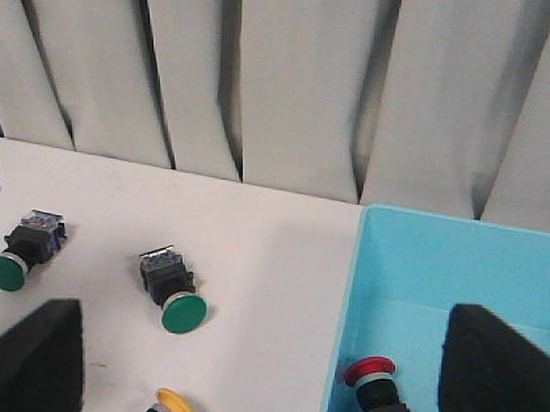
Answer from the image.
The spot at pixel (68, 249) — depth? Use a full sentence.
The spot at pixel (68, 249) sits 24.2in from the camera.
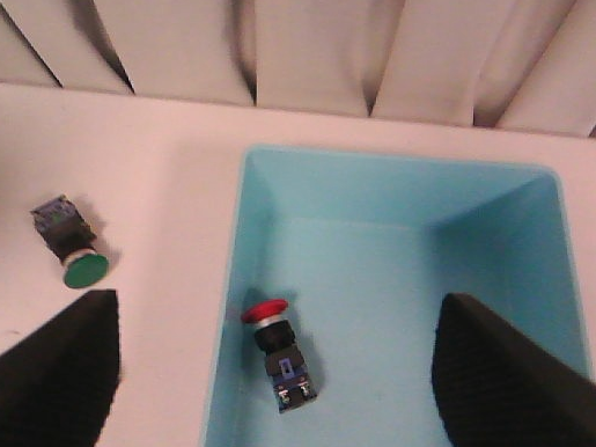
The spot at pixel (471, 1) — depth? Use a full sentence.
The spot at pixel (471, 1) sits 15.7in from the camera.
